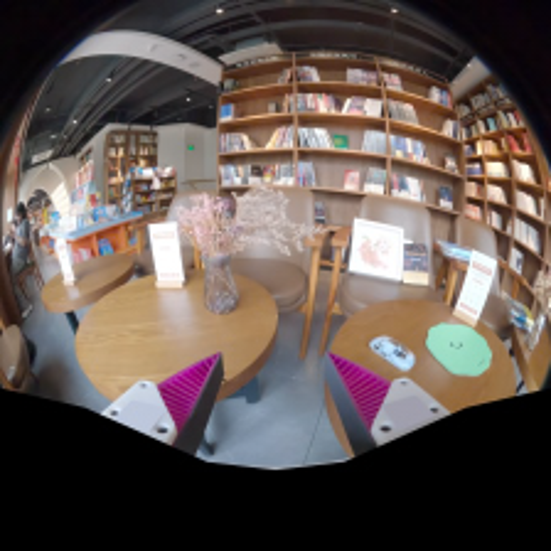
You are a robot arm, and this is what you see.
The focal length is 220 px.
**Question:** Which is further off, the spot at pixel (321, 173) or the small grey computer mouse at (394, 352)?
**Answer:** the spot at pixel (321, 173)

**Question:** Can you tell if the spot at pixel (303, 397) is closer to the camera than the spot at pixel (284, 151)? (Y/N)
**Answer:** Y

**Question:** the depth at the spot at pixel (306, 210)?
**Answer:** ~4ft

